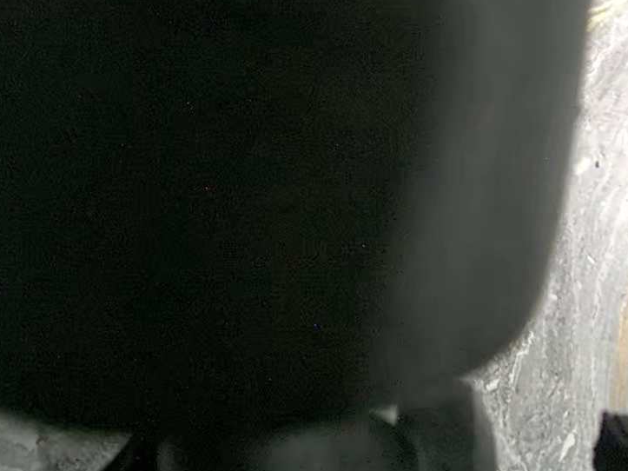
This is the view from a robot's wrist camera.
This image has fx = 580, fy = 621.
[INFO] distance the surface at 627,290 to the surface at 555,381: 5cm.
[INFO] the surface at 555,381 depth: 24cm.
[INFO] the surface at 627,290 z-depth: 23cm.
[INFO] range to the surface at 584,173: 22cm.
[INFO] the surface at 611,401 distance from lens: 24cm.
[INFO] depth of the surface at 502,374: 24cm.
